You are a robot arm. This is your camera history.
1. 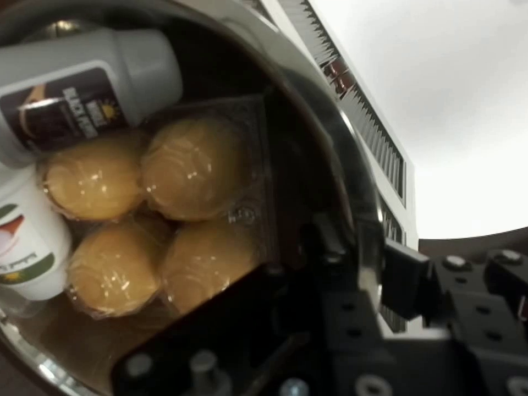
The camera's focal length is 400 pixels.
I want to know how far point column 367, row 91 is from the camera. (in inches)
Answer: 28.8 inches
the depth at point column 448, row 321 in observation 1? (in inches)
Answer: 3.7 inches
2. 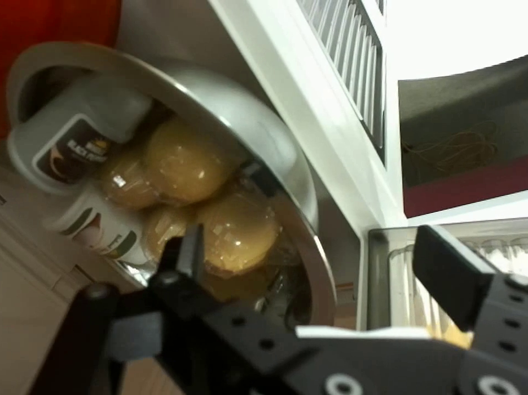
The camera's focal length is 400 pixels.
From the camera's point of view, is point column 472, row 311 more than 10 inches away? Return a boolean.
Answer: False
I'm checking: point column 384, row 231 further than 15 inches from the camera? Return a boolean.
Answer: False
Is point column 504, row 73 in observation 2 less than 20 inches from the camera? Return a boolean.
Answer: False
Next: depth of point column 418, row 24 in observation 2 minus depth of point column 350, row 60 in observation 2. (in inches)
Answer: 14.0 inches
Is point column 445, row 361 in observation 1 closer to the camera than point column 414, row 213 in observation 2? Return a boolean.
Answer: True
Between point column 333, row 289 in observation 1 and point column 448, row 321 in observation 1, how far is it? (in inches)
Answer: 1.1 inches
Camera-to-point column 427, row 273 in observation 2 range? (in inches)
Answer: 6.3 inches
